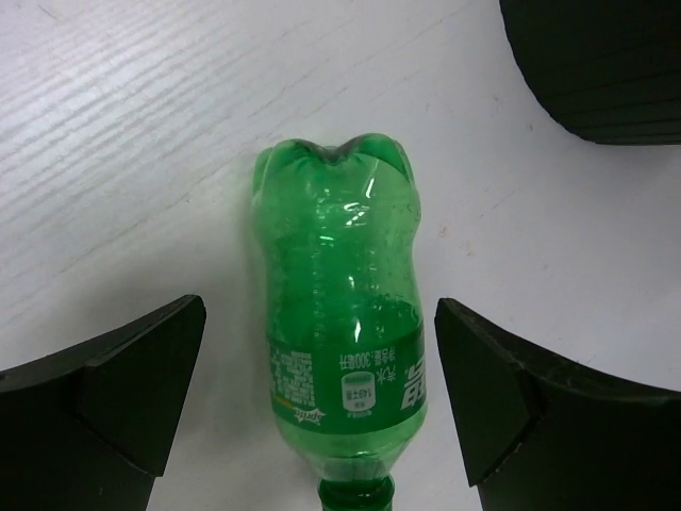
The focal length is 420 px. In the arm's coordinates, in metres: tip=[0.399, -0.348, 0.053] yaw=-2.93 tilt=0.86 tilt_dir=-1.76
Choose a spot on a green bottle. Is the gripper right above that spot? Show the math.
Green bottle: at (336, 210)
Spot straight below the gripper: (317, 306)
Error right in the image ≈ 0.004 m
Error up in the image ≈ 0.034 m
Image right, in the arm's axes = (cos(yaw), sin(yaw)) = (cos(-2.93), sin(-2.93)) = (-0.978, -0.210)
Image up, in the arm's axes = (-sin(yaw), cos(yaw)) = (0.210, -0.978)
Move = error right * image right + error up * image up = 0.004 * (-0.978, -0.210) + 0.034 * (0.210, -0.978) = (0.003, -0.034) m
Target = tip + move = (0.399, -0.348) + (0.003, -0.034) = (0.402, -0.382) m
Length of the move = sqrt(0.003^2 + (-0.034)^2) = 0.034 m
Lined up (within 0.02 m)? 0.034 >= 0.02, so no
